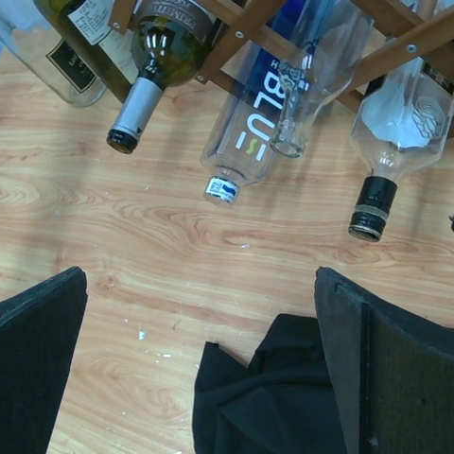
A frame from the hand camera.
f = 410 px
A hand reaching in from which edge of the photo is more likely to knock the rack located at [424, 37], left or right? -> right
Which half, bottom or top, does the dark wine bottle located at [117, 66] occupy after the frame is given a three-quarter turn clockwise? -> bottom
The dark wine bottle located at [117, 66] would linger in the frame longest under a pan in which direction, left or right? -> left
